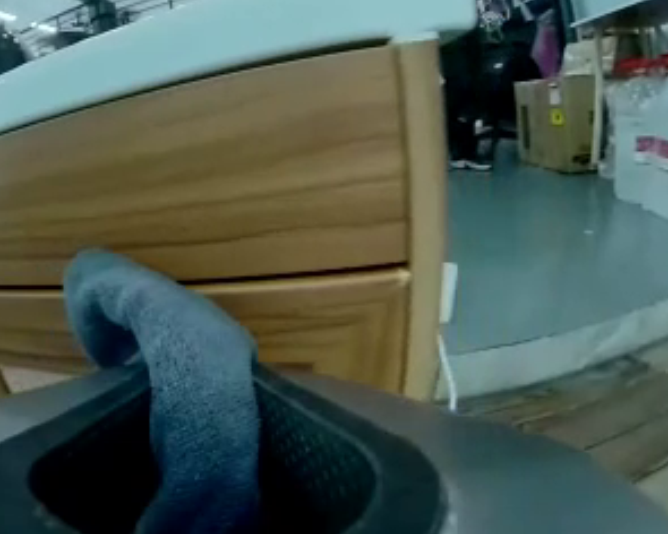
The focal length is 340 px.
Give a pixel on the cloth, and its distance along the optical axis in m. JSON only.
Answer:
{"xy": [193, 415], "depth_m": 0.086}

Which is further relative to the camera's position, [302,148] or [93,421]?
[302,148]

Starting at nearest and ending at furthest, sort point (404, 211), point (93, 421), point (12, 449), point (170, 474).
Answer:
point (12, 449), point (93, 421), point (170, 474), point (404, 211)

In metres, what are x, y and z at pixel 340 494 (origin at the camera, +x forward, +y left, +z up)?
(0.075, -0.004, -0.051)

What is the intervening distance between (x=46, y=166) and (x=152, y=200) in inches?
1.92

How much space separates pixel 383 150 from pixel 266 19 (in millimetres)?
56

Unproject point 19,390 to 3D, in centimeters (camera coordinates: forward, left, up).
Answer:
(14.8, 17.8, -8.7)

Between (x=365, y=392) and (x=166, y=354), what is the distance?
0.055m

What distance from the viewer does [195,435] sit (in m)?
0.087

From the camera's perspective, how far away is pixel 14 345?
0.126 metres

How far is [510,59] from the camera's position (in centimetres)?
274.5

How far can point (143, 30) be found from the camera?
84 mm

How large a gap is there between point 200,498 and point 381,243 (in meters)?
0.096

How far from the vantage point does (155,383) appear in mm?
85

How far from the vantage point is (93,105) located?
0.092 metres

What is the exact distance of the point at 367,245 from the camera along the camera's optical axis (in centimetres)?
12.0

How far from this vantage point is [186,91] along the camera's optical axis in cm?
9.3

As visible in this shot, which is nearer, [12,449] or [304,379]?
[12,449]
